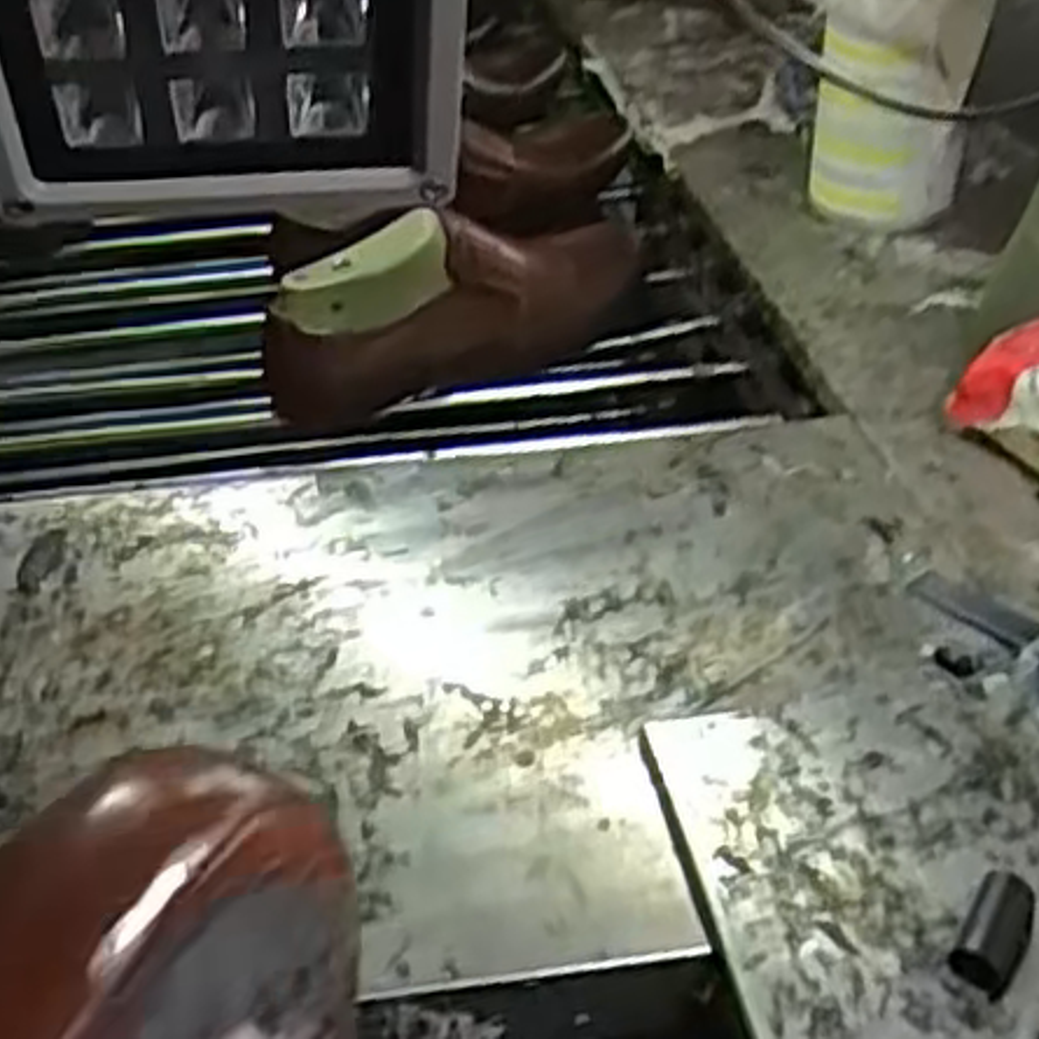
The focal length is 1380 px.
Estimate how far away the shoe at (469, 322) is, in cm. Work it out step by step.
Edges: (264, 360), (639, 244)
Actual size across the view ≈ 23.9 cm
Apparent size = √((639 − 264)² + (360 − 244)²) = 393 px
Distance from the camera = focal length × actual size ÷ apparent size = 1380 × 23.9 ÷ 393 = 83.9 cm
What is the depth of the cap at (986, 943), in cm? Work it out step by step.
Edges: (1021, 877), (972, 986)
Actual size across the view ≈ 3.7 cm
Apparent size = √((1021 − 972)² + (986 − 877)²) = 120 px
Distance from the camera = focal length × actual size ÷ apparent size = 1380 × 3.7 ÷ 120 = 42.5 cm
